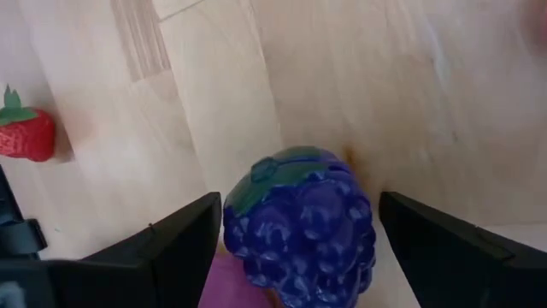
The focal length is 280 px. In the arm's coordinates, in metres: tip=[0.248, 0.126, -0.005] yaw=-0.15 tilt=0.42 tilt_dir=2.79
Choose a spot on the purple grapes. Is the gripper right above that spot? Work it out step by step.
Purple grapes: pixel (299, 224)
Where the gripper would land: (301, 203)
Offset right in the picture ≈ 0.009 m
Offset up in the picture ≈ 0.008 m, ignoring height (the point only appears below the landing spot because of the viewpoint)
Picture right, in the arm's axes = (cos(yaw), sin(yaw)) = (cos(-0.15), sin(-0.15)) = (0.989, -0.149)
Picture up, in the arm's axes = (-sin(yaw), cos(yaw)) = (0.149, 0.989)
Move = offset right · picture right + offset up · picture up = 0.009 · (0.989, -0.149) + 0.008 · (0.149, 0.989) = (0.010, 0.007) m
Goal = tip + move = (0.248, 0.126) + (0.010, 0.007) = (0.258, 0.133) m
Length of the move = √(0.010² + 0.007²) = 0.012 m
Lined up (within 0.02 m)? 0.012 < 0.02, so yes
